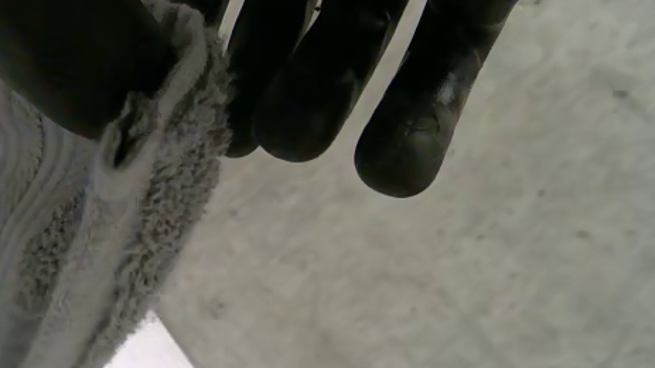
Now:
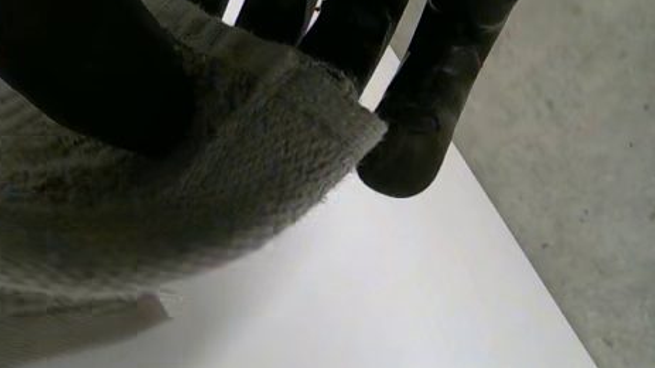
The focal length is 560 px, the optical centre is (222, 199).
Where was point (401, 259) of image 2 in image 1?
out of view
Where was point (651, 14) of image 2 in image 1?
[308, 297]
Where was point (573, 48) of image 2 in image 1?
[271, 316]
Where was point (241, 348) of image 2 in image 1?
out of view
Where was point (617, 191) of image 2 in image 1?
out of view
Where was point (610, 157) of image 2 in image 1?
out of view
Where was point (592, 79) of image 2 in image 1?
[284, 337]
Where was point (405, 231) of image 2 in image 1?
out of view
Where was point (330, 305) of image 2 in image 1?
out of view
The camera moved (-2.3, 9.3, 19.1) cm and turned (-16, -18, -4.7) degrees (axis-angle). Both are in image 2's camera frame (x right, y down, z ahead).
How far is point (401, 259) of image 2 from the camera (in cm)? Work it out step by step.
Match in image 1: out of view, so can't triangulate
Depth ≈ 34.8 cm
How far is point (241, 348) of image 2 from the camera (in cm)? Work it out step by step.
Match in image 1: out of view, so can't triangulate
Depth ≈ 22.5 cm
